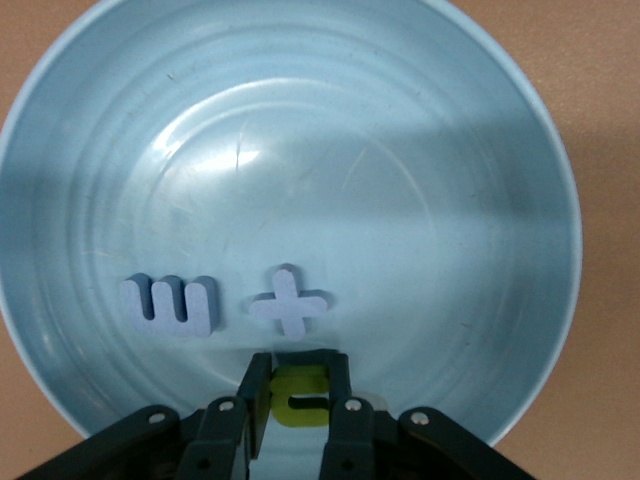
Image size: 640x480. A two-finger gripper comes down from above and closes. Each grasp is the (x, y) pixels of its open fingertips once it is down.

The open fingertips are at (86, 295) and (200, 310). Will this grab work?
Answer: No

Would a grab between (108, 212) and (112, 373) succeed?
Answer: No

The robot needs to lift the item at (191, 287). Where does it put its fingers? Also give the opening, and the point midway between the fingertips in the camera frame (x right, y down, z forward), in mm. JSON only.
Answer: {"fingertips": [[167, 249], [178, 353]], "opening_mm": 45, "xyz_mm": [-61, 24, 156]}

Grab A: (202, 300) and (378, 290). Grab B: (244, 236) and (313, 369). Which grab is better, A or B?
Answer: B

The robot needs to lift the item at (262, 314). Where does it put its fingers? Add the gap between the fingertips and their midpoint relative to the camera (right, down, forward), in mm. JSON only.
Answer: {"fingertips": [[241, 266], [337, 333]], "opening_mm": 47, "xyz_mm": [-13, 22, 154]}

